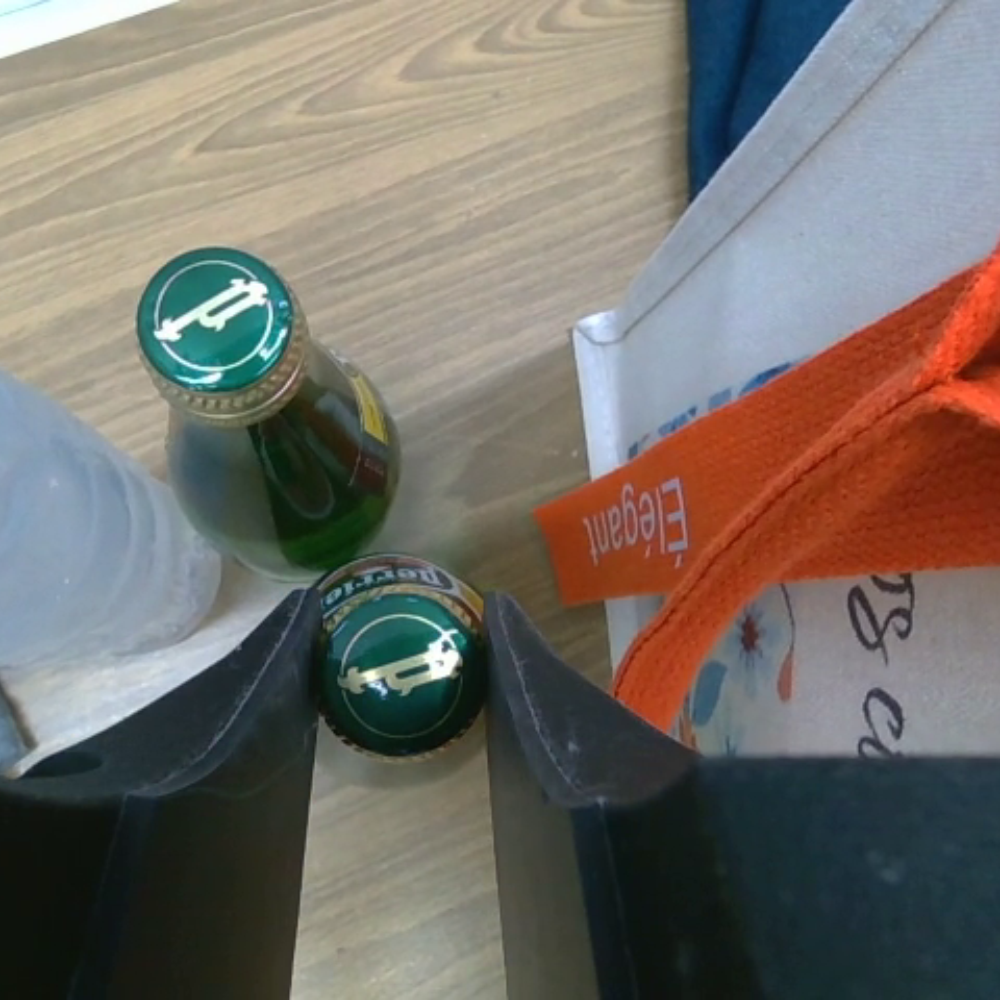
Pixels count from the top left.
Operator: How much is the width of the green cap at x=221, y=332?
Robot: about 2.5 centimetres
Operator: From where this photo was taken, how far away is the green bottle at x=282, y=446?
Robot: about 17.3 centimetres
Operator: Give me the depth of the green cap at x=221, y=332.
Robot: about 13.0 centimetres
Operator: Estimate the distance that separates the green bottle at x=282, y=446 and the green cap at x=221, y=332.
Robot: about 4.6 centimetres
